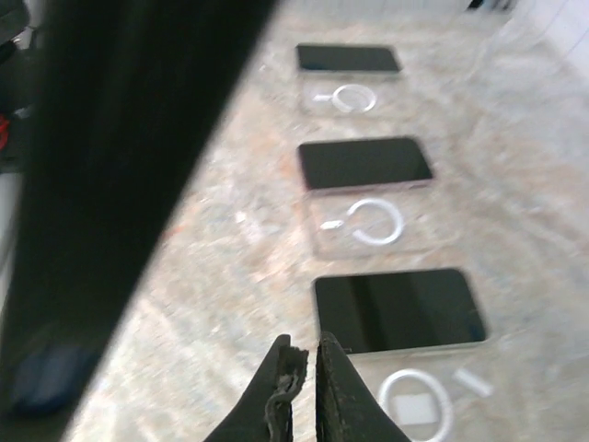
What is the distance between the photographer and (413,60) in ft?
1.764

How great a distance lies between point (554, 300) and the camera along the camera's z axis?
336mm

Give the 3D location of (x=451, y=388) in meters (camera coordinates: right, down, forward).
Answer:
(0.121, 0.132, 0.283)

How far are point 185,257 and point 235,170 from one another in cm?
11.1

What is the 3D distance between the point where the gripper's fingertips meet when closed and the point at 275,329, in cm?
20.9

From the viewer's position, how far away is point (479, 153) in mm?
438

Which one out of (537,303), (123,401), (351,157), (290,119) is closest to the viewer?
(123,401)

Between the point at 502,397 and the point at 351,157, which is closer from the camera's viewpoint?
the point at 502,397

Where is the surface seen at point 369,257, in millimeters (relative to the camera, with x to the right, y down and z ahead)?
(68, 34, 342)

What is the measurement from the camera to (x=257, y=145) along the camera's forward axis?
16.07 inches

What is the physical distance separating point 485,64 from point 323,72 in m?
0.268

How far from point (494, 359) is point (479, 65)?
1.476 ft

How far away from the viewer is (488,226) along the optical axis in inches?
14.82

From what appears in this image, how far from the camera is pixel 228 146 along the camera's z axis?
1.322 feet

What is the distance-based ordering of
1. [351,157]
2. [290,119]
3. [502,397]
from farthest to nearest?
[290,119]
[351,157]
[502,397]

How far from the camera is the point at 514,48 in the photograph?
58.9 cm

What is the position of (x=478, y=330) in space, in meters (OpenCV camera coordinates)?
(0.152, 0.092, 0.302)

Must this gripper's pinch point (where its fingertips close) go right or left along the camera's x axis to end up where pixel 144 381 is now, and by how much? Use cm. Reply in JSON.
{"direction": "left", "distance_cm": 11.6}

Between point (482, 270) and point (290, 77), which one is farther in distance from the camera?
point (290, 77)

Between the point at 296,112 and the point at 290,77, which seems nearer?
the point at 296,112

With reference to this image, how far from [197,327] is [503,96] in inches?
20.08

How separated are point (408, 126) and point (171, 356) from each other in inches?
14.54

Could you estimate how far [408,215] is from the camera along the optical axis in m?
0.375

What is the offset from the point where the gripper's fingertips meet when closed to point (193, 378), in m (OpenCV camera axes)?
(-0.081, 0.083, 0.175)

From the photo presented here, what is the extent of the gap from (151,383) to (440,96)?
0.482 metres

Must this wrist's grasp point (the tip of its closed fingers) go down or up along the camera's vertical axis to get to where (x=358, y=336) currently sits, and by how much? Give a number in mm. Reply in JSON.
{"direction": "down", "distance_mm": 59}

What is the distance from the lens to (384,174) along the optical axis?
15.34 inches
